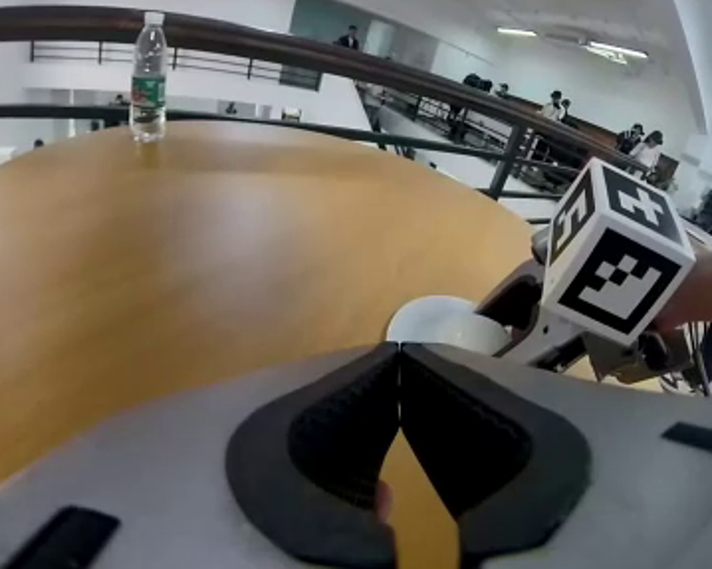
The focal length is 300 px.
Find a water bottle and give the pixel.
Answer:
(151, 78)

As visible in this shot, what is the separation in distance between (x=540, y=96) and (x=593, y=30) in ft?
5.581

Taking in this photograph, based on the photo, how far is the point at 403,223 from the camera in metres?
0.459

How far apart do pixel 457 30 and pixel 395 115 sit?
3150mm

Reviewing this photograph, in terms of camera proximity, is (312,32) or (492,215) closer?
(492,215)

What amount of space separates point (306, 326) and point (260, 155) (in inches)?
15.53

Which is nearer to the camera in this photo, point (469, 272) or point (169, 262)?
point (169, 262)

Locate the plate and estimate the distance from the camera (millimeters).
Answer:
(431, 322), 304 millimeters

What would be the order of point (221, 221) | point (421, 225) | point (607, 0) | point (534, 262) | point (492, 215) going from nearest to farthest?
point (534, 262) → point (221, 221) → point (421, 225) → point (492, 215) → point (607, 0)

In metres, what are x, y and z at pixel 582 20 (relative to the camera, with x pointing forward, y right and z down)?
(2.934, 3.959, -4.371)

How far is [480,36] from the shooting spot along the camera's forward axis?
15.989 feet

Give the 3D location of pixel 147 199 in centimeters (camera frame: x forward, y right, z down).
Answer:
(33.7, -26.7, -9.2)

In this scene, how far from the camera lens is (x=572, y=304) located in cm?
14.2

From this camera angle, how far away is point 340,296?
30.9 centimetres

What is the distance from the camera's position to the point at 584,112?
403.2 cm

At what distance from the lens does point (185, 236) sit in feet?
1.023

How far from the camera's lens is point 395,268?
0.365m

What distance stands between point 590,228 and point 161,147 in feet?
1.957

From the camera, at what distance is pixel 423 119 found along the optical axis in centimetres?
443.0
